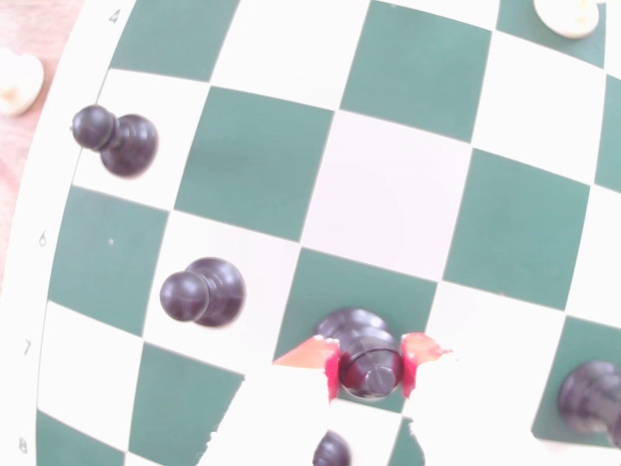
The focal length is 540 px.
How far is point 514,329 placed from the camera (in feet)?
0.425

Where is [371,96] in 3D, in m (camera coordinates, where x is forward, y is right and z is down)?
(0.137, 0.016, -0.036)

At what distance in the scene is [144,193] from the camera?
0.461 ft

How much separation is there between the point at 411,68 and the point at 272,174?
0.047m

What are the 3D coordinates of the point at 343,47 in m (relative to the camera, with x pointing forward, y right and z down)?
(0.138, 0.008, -0.051)

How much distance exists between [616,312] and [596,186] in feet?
0.119

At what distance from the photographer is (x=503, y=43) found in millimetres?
135

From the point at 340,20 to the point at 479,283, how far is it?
81 mm

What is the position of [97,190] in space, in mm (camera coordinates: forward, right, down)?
(142, -62, -12)

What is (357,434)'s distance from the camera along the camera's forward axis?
132mm

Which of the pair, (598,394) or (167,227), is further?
(167,227)

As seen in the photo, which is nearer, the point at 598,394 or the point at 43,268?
the point at 598,394

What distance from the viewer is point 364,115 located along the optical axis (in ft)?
0.448

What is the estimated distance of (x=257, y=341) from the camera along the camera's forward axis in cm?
13.5

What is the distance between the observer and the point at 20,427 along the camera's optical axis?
140 mm

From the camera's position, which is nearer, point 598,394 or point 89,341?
point 598,394

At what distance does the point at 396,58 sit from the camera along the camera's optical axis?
0.449 ft

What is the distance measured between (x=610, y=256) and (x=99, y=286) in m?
0.144

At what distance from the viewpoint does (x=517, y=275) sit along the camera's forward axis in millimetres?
130

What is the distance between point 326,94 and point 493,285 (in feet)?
0.219
